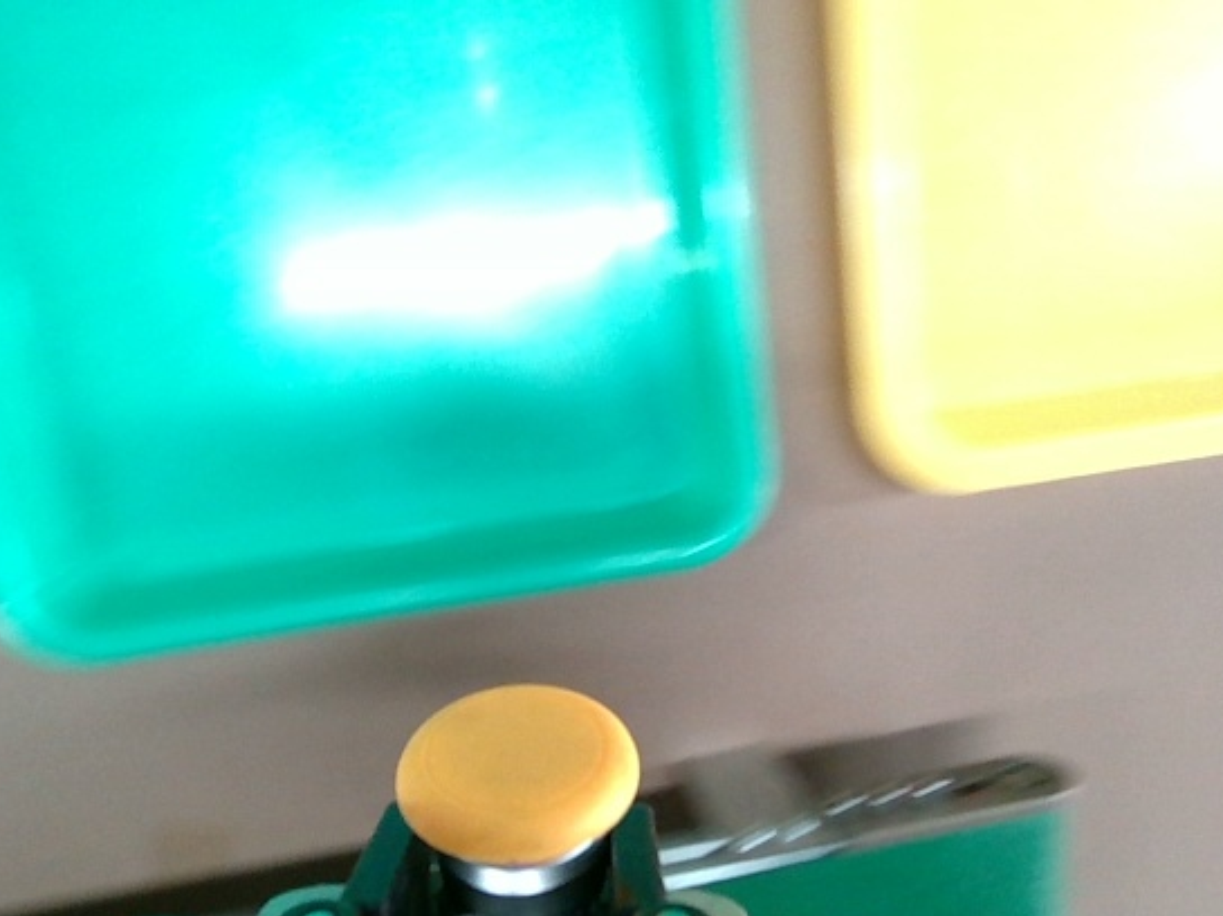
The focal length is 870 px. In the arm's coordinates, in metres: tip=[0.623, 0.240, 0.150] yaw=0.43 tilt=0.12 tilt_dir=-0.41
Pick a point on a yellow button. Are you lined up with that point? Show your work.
Yellow button: at (521, 773)
Going straight down, the gripper lands at: (523, 858)
Offset right in the image ≈ 0.000 m
Offset up in the image ≈ 0.027 m
Image right, in the arm's axes = (cos(yaw), sin(yaw)) = (cos(0.43), sin(0.43)) = (0.909, 0.417)
Image up, in the arm's axes = (-sin(yaw), cos(yaw)) = (-0.417, 0.909)
Move = offset right × image right + offset up × image up = 0.000 × (0.909, 0.417) + 0.027 × (-0.417, 0.909) = (-0.011, 0.025) m
New position = tip + move = (0.623, 0.240) + (-0.011, 0.025) = (0.612, 0.265) m
Distance to move = √((-0.011)² + 0.025²) = 0.027 m
Lined up (within 0.02 m)? 0.027 ≥ 0.02, so no
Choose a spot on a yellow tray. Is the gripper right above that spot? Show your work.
Yellow tray: at (1064, 169)
Going straight down, the gripper lands at: (523, 858)
Offset right in the image ≈ 0.190 m
Offset up in the image ≈ 0.155 m
Image right, in the arm's axes = (cos(yaw), sin(yaw)) = (cos(0.43), sin(0.43)) = (0.909, 0.417)
Image up, in the arm's axes = (-sin(yaw), cos(yaw)) = (-0.417, 0.909)
Move = offset right × image right + offset up × image up = 0.190 × (0.909, 0.417) + 0.155 × (-0.417, 0.909) = (0.108, 0.220) m
New position = tip + move = (0.623, 0.240) + (0.108, 0.220) = (0.731, 0.460) m
Distance to move = √(0.108² + 0.220²) = 0.245 m
Lined up (within 0.02 m)? 0.245 ≥ 0.02, so no
